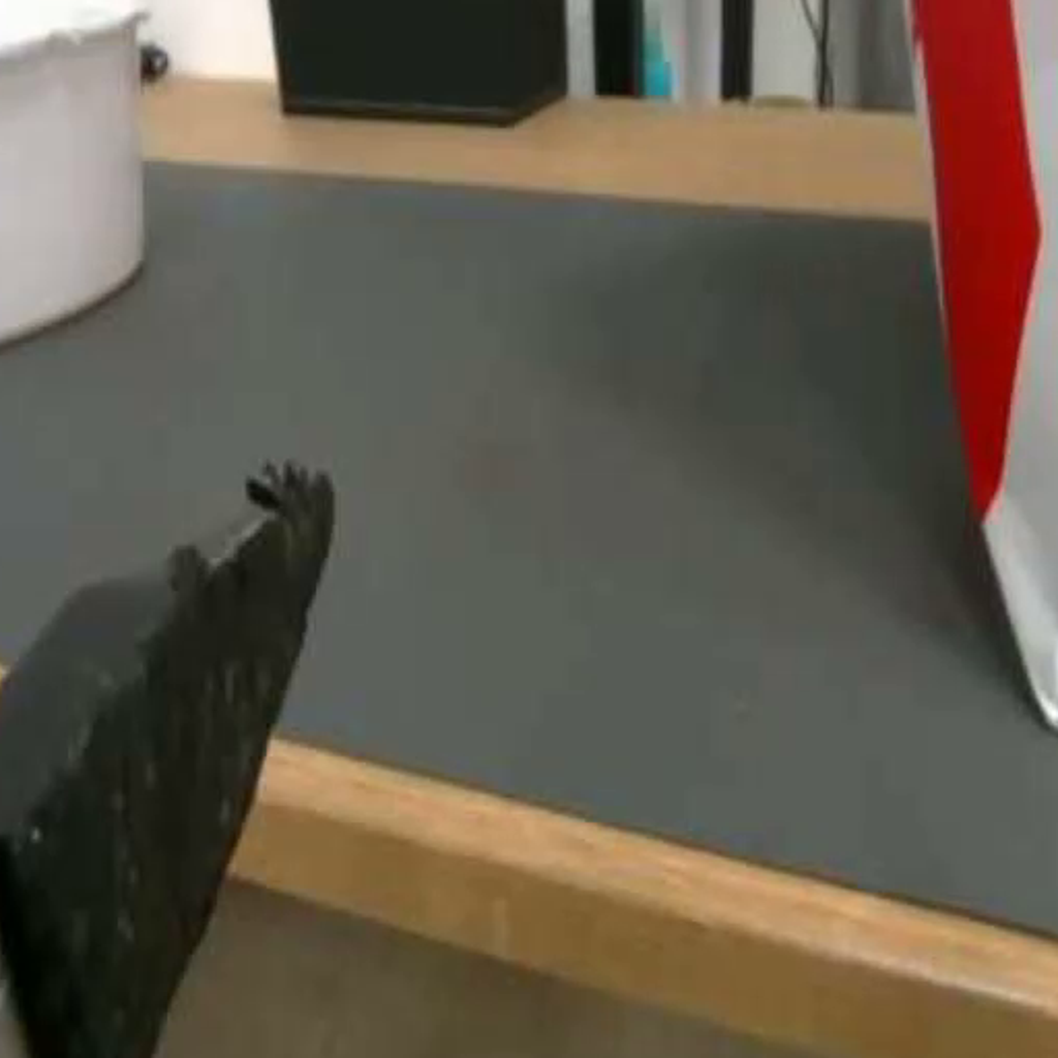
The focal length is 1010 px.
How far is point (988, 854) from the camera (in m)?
0.212
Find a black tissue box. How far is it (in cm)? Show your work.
Position in the image: (385, 29)
Edges: (274, 32), (565, 29)
Size in pixels = √((565 - 274)² + (32 - 29)²) = 291 px
True size ≈ 22.9 cm
Depth = focal length · true size / size in pixels = 1010 · 22.9 / 291 = 79.5 cm
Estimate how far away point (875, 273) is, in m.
0.483
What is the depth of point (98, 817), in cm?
8.1
